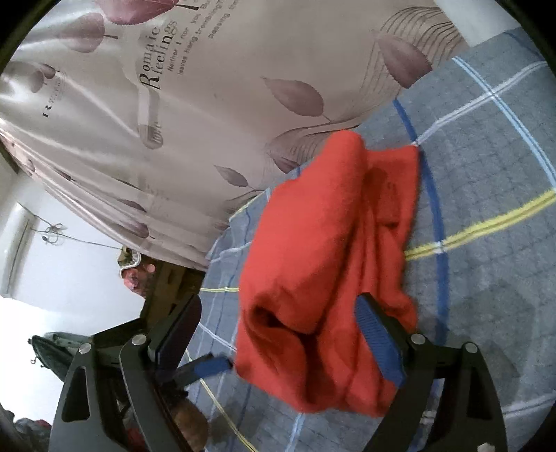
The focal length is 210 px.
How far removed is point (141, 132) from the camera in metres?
0.379

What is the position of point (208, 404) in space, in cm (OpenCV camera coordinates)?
(-12.3, 30.3, 28.1)

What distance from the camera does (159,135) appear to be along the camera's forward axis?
38.4 centimetres

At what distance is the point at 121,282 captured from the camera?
1.323 m

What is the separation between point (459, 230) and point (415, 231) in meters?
0.037

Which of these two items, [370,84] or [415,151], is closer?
[415,151]

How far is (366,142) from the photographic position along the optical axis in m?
0.230

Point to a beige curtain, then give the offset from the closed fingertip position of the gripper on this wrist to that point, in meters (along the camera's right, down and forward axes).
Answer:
(215,104), offset (-0.094, -0.236, 0.144)

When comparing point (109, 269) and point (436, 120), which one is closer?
point (436, 120)

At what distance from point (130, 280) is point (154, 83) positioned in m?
1.295

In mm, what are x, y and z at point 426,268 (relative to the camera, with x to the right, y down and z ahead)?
(101, 22, 118)

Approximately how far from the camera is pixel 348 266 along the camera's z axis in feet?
0.465

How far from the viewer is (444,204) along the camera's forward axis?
11.9cm

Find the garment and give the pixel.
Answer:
(323, 243)

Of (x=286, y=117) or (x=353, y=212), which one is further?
(x=286, y=117)

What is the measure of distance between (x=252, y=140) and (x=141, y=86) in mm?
243

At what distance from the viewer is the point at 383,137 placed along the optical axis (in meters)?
0.204

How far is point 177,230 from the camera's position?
2.629ft

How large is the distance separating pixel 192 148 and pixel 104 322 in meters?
1.660
